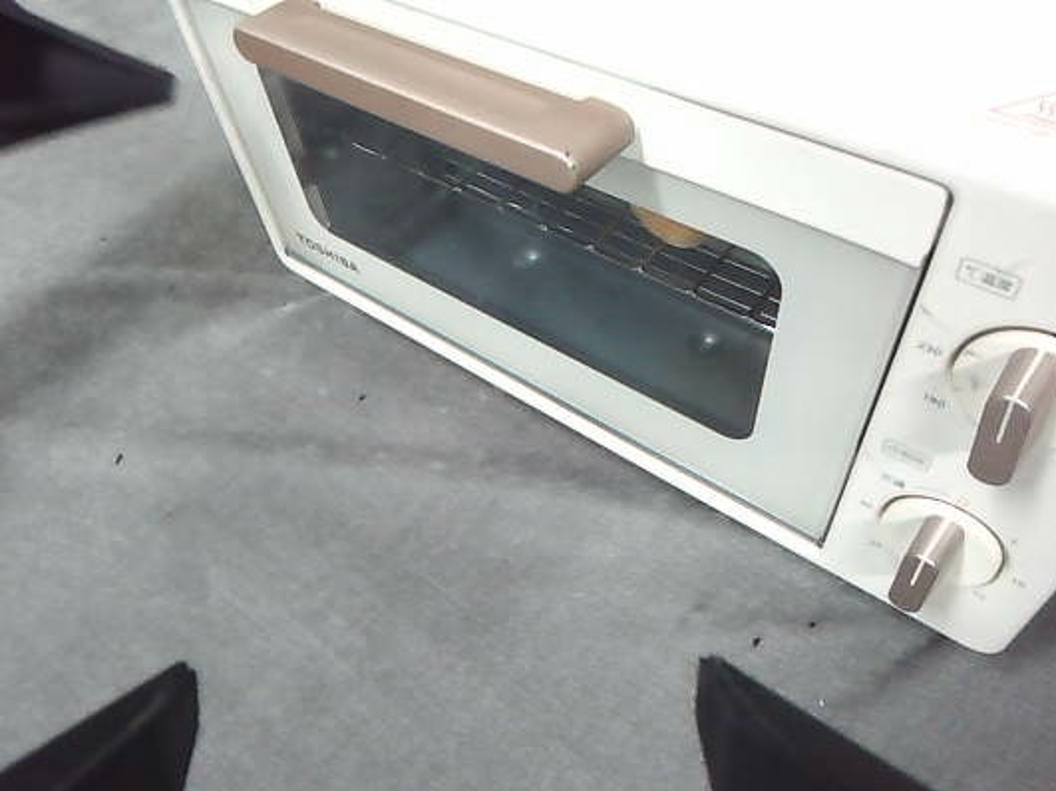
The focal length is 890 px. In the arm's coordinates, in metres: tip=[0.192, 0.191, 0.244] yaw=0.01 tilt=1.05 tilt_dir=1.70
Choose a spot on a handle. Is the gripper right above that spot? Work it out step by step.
Handle: pixel (520, 128)
Where the gripper would land: below the picture
Offset right in the picture ≈ 0.015 m
Offset up in the picture ≈ 0.169 m
Picture right, in the arm's axes = (cos(yaw), sin(yaw)) = (cos(0.01), sin(0.01)) = (1.000, 0.010)
Picture up, in the arm's axes = (-sin(yaw), cos(yaw)) = (-0.010, 1.000)
Move = offset right · picture right + offset up · picture up = 0.015 · (1.000, 0.010) + 0.169 · (-0.010, 1.000) = (0.013, 0.169) m
New position = tip + move = (0.192, 0.191) + (0.013, 0.169) = (0.205, 0.360) m
Length of the move = √(0.013² + 0.169²) = 0.169 m
Lined up (within 0.02 m)? 0.169 ≥ 0.02, so no
